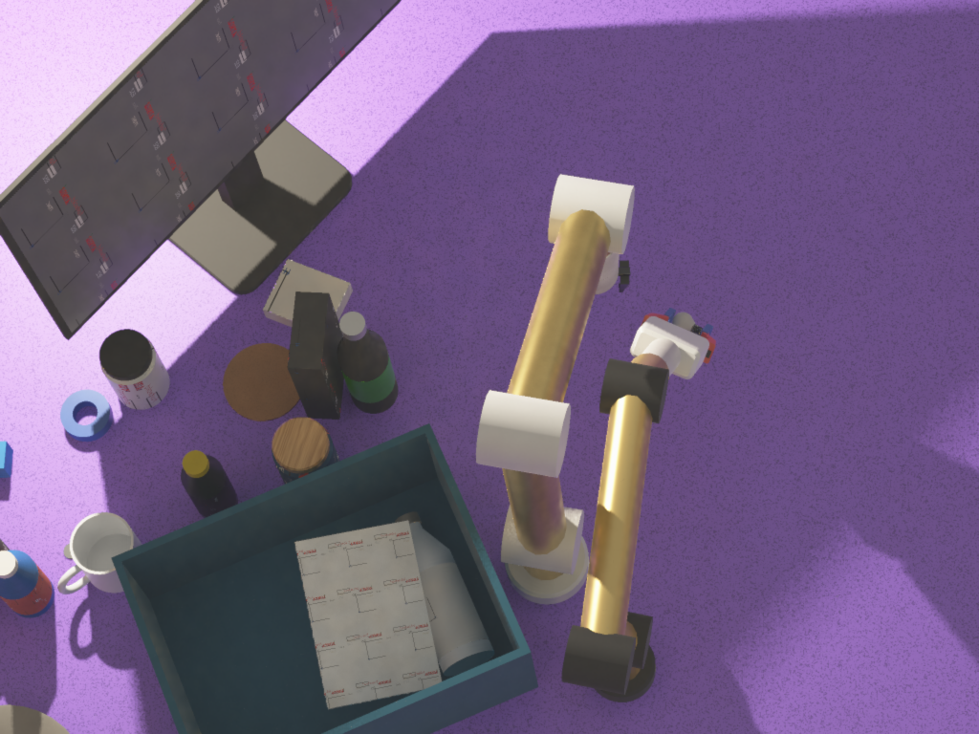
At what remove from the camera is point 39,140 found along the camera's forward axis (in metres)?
3.33

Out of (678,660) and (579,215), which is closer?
(579,215)

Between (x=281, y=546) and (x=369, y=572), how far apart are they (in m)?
0.16

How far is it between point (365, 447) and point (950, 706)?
77.3 cm

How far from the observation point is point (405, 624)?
2.99m

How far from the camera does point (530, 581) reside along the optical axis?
9.965ft

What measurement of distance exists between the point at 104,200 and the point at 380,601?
568 mm

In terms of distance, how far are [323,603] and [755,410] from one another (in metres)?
0.59

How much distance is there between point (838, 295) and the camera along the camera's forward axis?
317.5 cm

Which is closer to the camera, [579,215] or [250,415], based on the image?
[579,215]

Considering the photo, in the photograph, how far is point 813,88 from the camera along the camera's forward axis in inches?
129.02

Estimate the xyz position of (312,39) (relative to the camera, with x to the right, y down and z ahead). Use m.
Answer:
(-0.215, -0.397, 3.088)

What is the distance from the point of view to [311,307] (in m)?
3.02

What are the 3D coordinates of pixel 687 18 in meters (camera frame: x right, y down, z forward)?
(0.259, -0.455, 3.325)

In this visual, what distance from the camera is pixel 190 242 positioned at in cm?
325.1

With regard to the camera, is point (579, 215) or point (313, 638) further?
point (313, 638)

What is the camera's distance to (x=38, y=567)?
10.005ft
